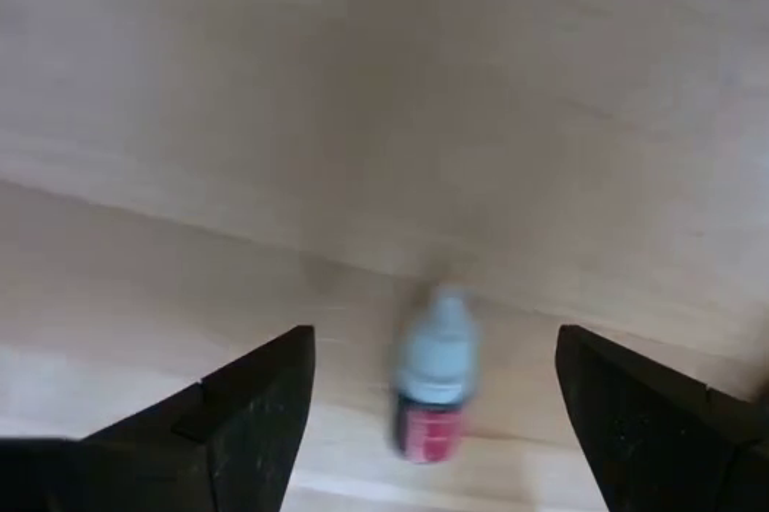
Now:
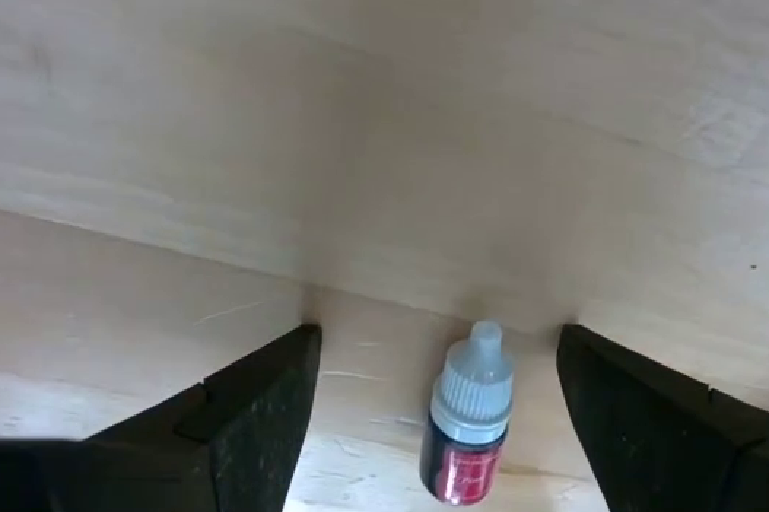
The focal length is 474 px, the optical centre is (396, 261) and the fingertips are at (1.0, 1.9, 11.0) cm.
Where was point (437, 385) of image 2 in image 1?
[401, 348]
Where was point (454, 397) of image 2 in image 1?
[418, 358]
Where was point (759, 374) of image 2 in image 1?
[709, 339]
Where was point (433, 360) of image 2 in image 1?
[396, 322]
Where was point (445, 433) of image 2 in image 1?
[410, 394]
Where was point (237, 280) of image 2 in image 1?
[227, 249]
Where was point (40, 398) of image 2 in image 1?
[33, 372]
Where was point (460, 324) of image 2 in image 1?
[421, 285]
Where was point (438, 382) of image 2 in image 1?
[402, 345]
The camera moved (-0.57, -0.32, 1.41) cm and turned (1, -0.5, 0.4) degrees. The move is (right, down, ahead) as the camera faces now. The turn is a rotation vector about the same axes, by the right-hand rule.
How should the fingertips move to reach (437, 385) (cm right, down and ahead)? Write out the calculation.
In image 1: (401, 348)
Lens distortion: small
Without the rotation = (401, 348) rotated by (-1, 0.5, -0.4) degrees = (406, 357)
Disparity in x = 406 - 437 = -31 px
Pixels from centre = 406 - 396 = 10 px
Depth = (focal length * move right - pixels from centre * move ahead) / disparity = (474 * (-0.57) - 10 * 1.41) / (-31) = (-270.18 - 14.1) / (-31) = -284.28 / (-31) = 9.2 cm
Right of the camera = (x - centre x) * depth / focal length = (437 - 396) * 9.2 / 474 = 0.8 cm
Down from the camera = (y - centre y) * depth / focal length = (385 - 261) * 9.2 / 474 = 2.4 cm
Offset = (right, down, depth) - fingertips = (0.8, 2.4, 9.2) - (1.0, 1.9, 11.0) = (-0.2, 0.5, -1.8) cm
Between the fingers? yes
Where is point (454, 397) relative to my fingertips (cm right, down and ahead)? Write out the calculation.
In image 1: (418, 358)
Lens distortion: small
Without the rotation = (418, 358) rotated by (-1, 0.5, -0.4) degrees = (423, 367)
Disparity in x = 423 - 454 = -31 px
Pixels from centre = 423 - 396 = 27 px
Depth = (focal length * move right - pixels from centre * move ahead) / disparity = (474 * (-0.57) - 27 * 1.41) / (-31) = (-270.18 - 38.07) / (-31) = -308.25 / (-31) = 9.9 cm
Right of the camera = (x - centre x) * depth / focal length = (454 - 396) * 9.9 / 474 = 1.2 cm
Down from the camera = (y - centre y) * depth / focal length = (397 - 261) * 9.9 / 474 = 2.8 cm
Offset = (right, down, depth) - fingertips = (1.2, 2.8, 9.9) - (1.0, 1.9, 11.0) = (0.2, 0.9, -1.1) cm
Between the fingers? yes
